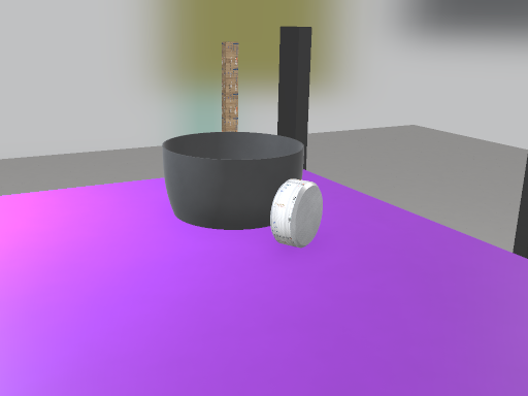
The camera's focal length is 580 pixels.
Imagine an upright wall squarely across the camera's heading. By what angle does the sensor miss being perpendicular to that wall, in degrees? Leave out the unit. 73
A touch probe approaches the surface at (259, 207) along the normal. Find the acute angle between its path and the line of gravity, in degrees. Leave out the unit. 79
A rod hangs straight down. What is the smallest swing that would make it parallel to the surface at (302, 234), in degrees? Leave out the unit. 0
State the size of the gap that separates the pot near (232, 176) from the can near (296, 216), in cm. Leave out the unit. 3.4
